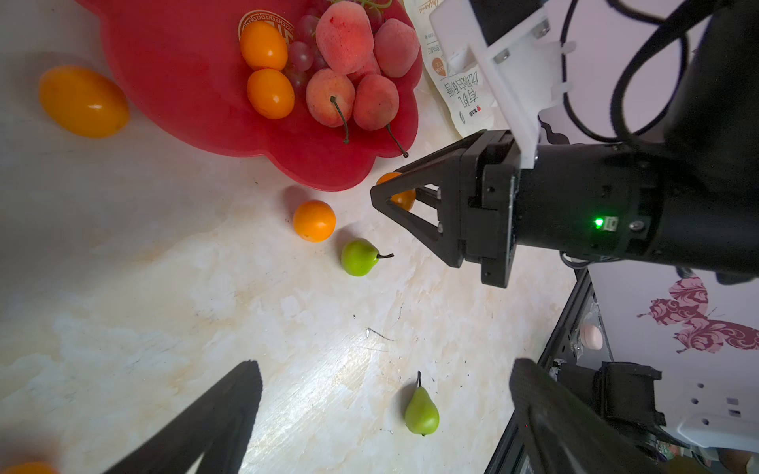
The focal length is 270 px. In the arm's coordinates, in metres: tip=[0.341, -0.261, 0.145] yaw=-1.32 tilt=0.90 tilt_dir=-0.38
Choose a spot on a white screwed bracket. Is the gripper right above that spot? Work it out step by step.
White screwed bracket: at (505, 61)
Going straight down, the gripper lands at: (273, 333)
Gap right in the picture ≈ 0.058 m
Gap up in the picture ≈ 0.135 m
Picture right, in the arm's axes = (cos(yaw), sin(yaw)) = (cos(-1.32), sin(-1.32)) = (0.248, -0.969)
Picture up, in the arm's axes = (-sin(yaw), cos(yaw)) = (0.969, 0.248)
Move = gap right × picture right + gap up × picture up = 0.058 × (0.248, -0.969) + 0.135 × (0.969, 0.248) = (0.145, -0.023) m
New position = tip + move = (0.341, -0.261) + (0.145, -0.023) = (0.486, -0.284) m
Length of the move = √(0.145² + (-0.023)²) = 0.147 m
Lined up (within 0.02 m)? 0.147 ≥ 0.02, so no
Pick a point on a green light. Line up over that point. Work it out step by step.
Green light: at (599, 223)
Going straight down, the gripper lands at: (273, 333)
Gap right in the picture ≈ 0.097 m
Gap up in the picture ≈ 0.058 m
Picture right, in the arm's axes = (cos(yaw), sin(yaw)) = (cos(-1.32), sin(-1.32)) = (0.248, -0.969)
Picture up, in the arm's axes = (-sin(yaw), cos(yaw)) = (0.969, 0.248)
Move = gap right × picture right + gap up × picture up = 0.097 × (0.248, -0.969) + 0.058 × (0.969, 0.248) = (0.080, -0.080) m
New position = tip + move = (0.341, -0.261) + (0.080, -0.080) = (0.421, -0.341) m
Length of the move = √(0.080² + (-0.080)²) = 0.113 m
Lined up to begin with (within 0.02 m)? 0.113 ≥ 0.02, so no
